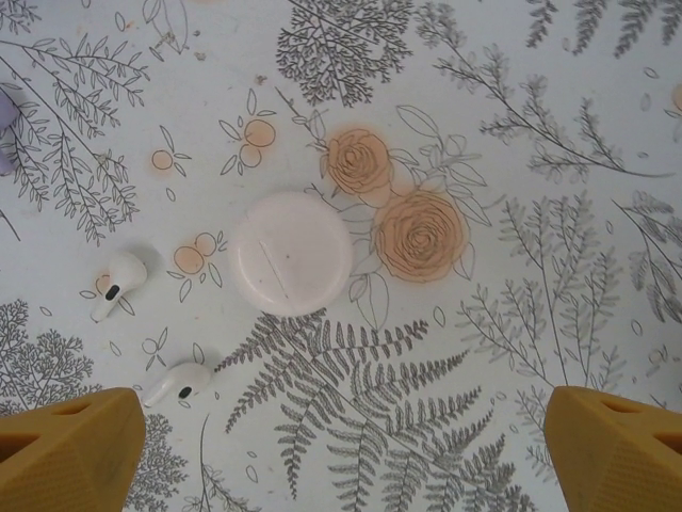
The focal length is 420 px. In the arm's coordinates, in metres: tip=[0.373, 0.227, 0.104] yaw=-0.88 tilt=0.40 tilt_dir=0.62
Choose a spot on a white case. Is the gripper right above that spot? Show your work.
White case: at (290, 253)
Going straight down, the gripper lands at: (337, 322)
Offset right in the image ≈ -0.019 m
Offset up in the image ≈ 0.031 m
Image right, in the arm's axes = (cos(yaw), sin(yaw)) = (cos(-0.88), sin(-0.88)) = (0.637, -0.771)
Image up, in the arm's axes = (-sin(yaw), cos(yaw)) = (0.771, 0.637)
Move = offset right × image right + offset up × image up = -0.019 × (0.637, -0.771) + 0.031 × (0.771, 0.637) = (0.012, 0.034) m
Goal = tip + move = (0.373, 0.227) + (0.012, 0.034) = (0.385, 0.261) m
Distance to move = √(0.012² + 0.034²) = 0.036 m
Lined up (within 0.02 m)? 0.036 ≥ 0.02, so no
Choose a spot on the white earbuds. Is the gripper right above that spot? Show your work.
White earbuds: at (117, 283)
Going straight down, the gripper lands at: (337, 322)
Offset right in the image ≈ -0.087 m
Offset up in the image ≈ 0.019 m
Image right, in the arm's axes = (cos(yaw), sin(yaw)) = (cos(-0.88), sin(-0.88)) = (0.637, -0.771)
Image up, in the arm's axes = (-sin(yaw), cos(yaw)) = (0.771, 0.637)
Move = offset right × image right + offset up × image up = -0.087 × (0.637, -0.771) + 0.019 × (0.771, 0.637) = (-0.041, 0.079) m
Goal = tip + move = (0.373, 0.227) + (-0.041, 0.079) = (0.332, 0.306) m
Distance to move = √((-0.041)² + 0.079²) = 0.089 m
Lined up (within 0.02 m)? 0.089 ≥ 0.02, so no
